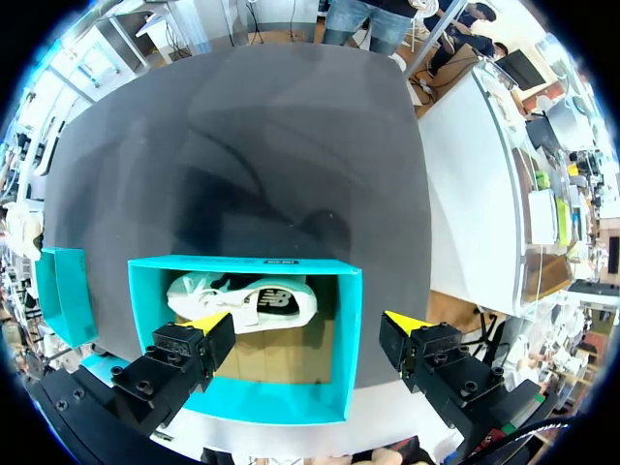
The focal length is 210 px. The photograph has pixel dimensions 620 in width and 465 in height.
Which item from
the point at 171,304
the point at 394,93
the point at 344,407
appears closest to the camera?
the point at 344,407

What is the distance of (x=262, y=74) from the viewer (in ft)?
1.330

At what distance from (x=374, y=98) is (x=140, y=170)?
25.04 inches

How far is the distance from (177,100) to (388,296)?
2.445 feet

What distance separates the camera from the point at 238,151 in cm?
39.7

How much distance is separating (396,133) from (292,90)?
10.99 inches

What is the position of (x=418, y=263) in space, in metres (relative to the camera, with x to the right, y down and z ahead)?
(0.255, 0.062, 0.421)

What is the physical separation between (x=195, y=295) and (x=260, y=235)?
0.560ft

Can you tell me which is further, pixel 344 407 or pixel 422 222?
pixel 422 222

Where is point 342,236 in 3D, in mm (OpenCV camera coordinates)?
(68, -1, 408)

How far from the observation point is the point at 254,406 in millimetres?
294

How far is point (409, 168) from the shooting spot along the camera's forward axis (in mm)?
426

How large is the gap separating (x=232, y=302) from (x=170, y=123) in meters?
0.479

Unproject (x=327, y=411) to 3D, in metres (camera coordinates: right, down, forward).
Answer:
(0.038, 0.338, 0.290)

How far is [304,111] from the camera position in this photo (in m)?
0.410

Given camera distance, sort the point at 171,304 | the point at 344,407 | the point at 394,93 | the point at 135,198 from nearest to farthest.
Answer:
the point at 344,407 < the point at 171,304 < the point at 135,198 < the point at 394,93

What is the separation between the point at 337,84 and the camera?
1.376ft

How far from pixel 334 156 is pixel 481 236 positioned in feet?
2.535

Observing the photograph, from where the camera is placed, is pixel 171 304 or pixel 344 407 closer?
pixel 344 407

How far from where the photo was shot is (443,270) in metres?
0.943

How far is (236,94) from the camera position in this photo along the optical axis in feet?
1.311

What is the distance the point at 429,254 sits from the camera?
42.6cm
